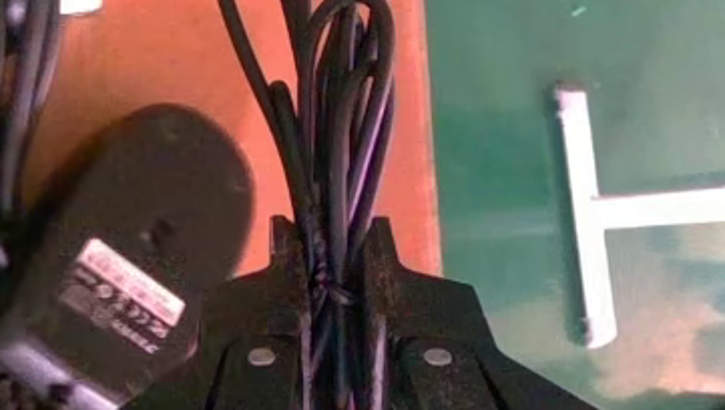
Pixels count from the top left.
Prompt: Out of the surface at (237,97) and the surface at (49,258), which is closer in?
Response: The surface at (49,258), I think.

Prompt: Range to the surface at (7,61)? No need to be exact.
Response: Around 26 centimeters.

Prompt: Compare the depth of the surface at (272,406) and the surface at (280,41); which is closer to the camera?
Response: It's the surface at (272,406).

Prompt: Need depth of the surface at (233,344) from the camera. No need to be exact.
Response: Depth: 12 centimeters.

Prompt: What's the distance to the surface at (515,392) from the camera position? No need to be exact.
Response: Maybe 11 centimeters.

